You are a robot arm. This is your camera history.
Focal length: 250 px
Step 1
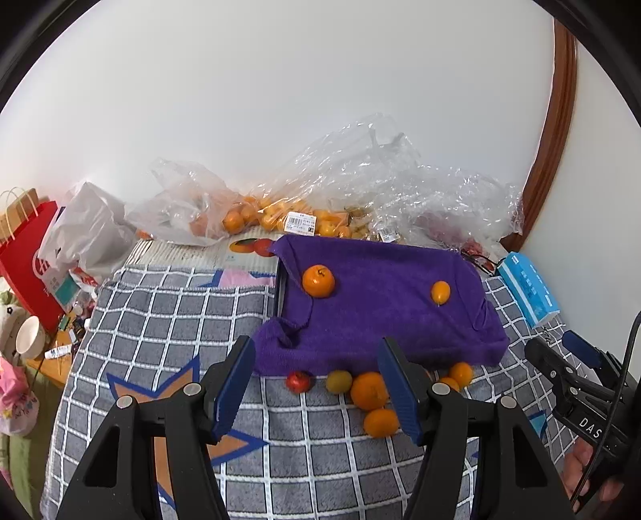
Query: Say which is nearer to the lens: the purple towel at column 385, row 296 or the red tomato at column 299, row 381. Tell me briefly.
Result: The nearer one is the red tomato.
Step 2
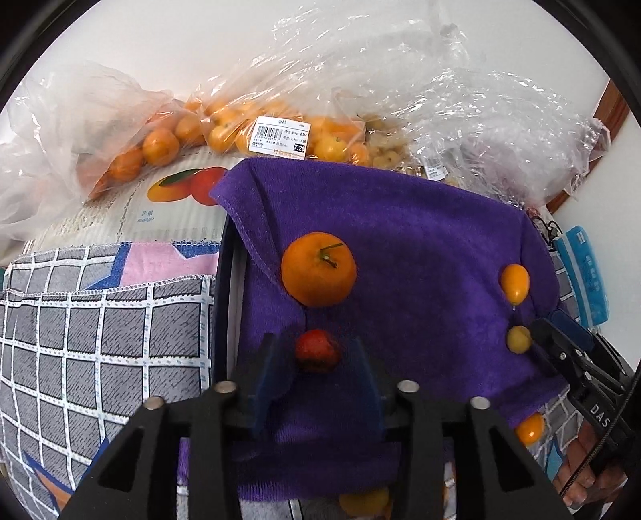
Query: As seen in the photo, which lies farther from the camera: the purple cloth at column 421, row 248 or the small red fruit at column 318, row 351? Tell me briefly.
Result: It would be the purple cloth.
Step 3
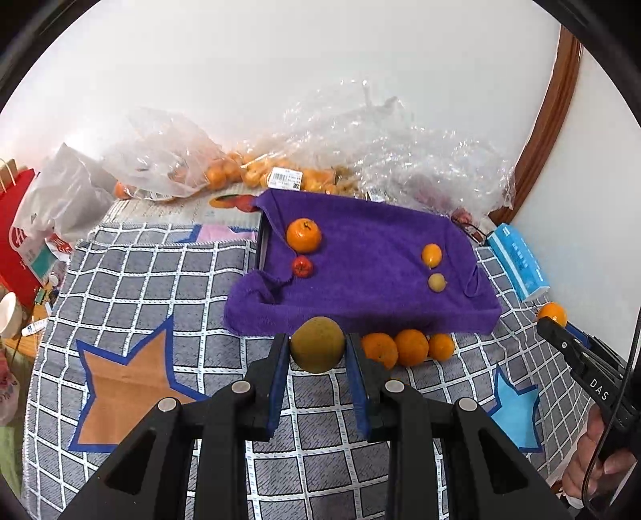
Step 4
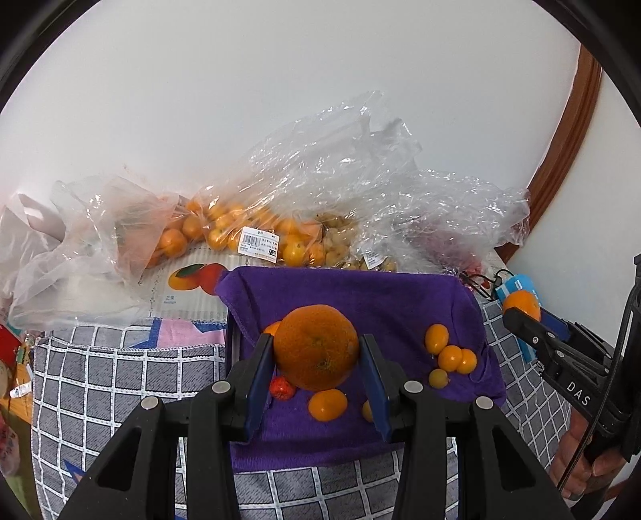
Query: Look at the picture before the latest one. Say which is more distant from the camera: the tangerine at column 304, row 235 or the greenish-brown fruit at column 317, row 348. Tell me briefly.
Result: the tangerine
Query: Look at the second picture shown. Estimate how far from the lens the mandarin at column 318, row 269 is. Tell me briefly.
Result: Somewhere near 4.9 in.
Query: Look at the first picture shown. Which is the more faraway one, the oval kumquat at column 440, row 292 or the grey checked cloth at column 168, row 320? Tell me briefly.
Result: The farther one is the oval kumquat.
